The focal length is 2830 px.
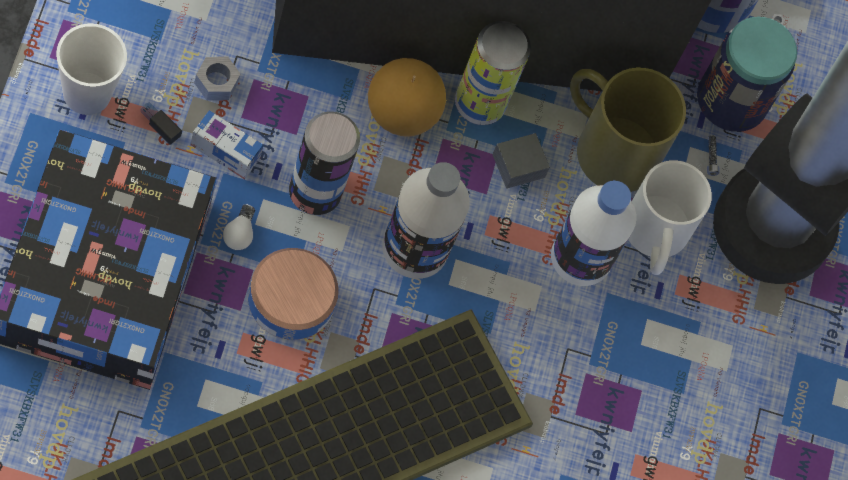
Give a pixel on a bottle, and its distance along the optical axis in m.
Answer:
(426, 221), 2.668 m

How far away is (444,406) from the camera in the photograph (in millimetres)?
2714

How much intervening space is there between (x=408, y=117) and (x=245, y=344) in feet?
0.912

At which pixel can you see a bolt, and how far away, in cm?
[712,157], 287.7 cm

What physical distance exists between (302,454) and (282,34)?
433 millimetres

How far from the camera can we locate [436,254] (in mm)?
2730

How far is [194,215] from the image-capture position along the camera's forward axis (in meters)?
2.702

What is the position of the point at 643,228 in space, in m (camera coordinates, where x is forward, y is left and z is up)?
(2.793, -0.217, 0.011)

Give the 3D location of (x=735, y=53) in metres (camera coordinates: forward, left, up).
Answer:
(2.799, -0.308, 0.185)

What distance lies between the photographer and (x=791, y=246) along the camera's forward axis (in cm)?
281.8

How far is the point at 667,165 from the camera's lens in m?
2.785

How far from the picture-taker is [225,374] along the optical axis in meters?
2.709

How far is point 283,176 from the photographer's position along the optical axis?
9.189ft

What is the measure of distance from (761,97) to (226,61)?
21.07 inches

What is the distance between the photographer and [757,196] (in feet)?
9.157

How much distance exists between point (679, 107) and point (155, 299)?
55.3 centimetres

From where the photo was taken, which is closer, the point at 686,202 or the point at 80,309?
the point at 80,309

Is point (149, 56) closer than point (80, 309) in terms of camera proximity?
No
